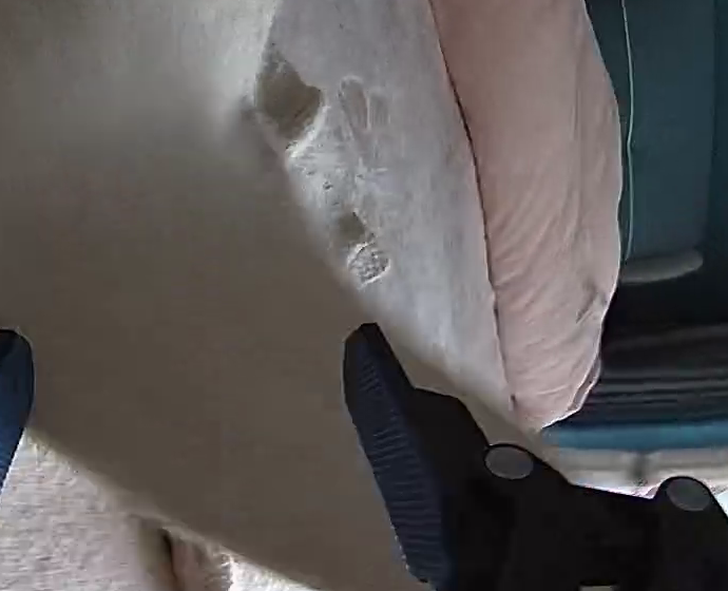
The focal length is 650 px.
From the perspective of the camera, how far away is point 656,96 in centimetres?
172.6

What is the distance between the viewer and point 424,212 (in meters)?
0.614

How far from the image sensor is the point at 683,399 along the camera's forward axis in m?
2.061

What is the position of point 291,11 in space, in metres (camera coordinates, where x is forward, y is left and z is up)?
(0.312, 0.033, 0.145)

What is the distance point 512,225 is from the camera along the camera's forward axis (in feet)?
3.361

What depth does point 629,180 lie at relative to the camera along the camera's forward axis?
6.317 ft

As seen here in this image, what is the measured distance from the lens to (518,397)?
156.6cm

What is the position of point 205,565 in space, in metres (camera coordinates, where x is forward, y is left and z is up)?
(0.242, 0.056, -0.110)

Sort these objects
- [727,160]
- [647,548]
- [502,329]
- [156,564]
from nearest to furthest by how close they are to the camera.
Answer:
[647,548], [156,564], [502,329], [727,160]

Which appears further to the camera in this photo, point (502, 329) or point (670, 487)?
point (502, 329)

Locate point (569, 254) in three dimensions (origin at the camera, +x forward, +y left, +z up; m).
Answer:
(1.208, -0.397, 0.063)

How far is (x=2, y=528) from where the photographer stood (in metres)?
0.147

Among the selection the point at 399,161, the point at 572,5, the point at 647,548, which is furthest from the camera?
the point at 572,5

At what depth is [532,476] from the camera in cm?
8.5

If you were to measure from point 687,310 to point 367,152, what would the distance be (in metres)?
2.200

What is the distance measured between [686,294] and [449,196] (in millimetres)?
1829

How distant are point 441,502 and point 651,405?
2296mm

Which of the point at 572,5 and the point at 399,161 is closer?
the point at 399,161

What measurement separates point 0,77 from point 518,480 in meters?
0.131

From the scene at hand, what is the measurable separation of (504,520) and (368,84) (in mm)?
403

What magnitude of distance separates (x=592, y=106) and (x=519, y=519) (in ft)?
4.364

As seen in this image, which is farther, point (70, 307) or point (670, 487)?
point (70, 307)

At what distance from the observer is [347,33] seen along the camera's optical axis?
398 millimetres
